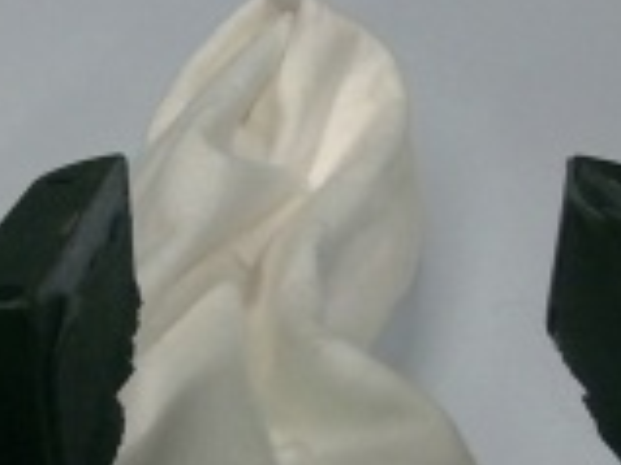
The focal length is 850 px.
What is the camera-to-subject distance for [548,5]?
0.315m

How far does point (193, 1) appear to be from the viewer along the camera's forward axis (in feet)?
0.992

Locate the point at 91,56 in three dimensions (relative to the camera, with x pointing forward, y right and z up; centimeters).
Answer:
(27.8, -7.2, 5.8)

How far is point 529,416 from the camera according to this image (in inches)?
7.96

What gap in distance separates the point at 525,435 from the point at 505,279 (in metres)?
0.048

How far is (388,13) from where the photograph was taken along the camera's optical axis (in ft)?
1.000

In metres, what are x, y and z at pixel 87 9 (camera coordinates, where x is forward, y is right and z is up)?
(0.294, -0.078, 0.077)

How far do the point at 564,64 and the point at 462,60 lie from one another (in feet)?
0.115

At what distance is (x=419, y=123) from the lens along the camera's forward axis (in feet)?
0.881

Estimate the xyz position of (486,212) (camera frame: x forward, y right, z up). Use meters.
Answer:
(0.247, 0.051, 0.006)

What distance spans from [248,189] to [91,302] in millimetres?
99

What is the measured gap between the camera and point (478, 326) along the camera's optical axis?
0.722ft

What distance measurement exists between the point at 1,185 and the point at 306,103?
0.096 m

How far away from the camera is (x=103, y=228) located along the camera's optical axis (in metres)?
0.090

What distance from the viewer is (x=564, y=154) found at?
0.264 meters

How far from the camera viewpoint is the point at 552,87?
28.5cm
